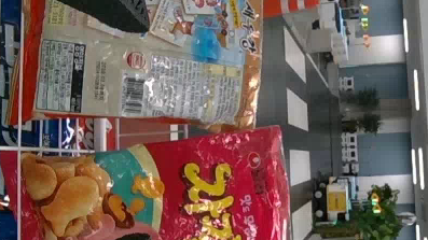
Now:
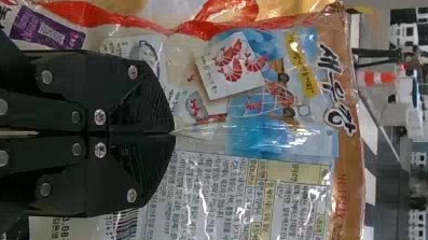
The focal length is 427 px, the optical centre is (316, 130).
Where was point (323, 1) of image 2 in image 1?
out of view
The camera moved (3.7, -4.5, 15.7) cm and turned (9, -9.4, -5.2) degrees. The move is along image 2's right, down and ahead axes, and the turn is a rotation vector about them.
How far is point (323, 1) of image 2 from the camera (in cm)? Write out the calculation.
Match in image 1: out of view, so can't triangulate
Depth by eye ≈ 32.8 cm
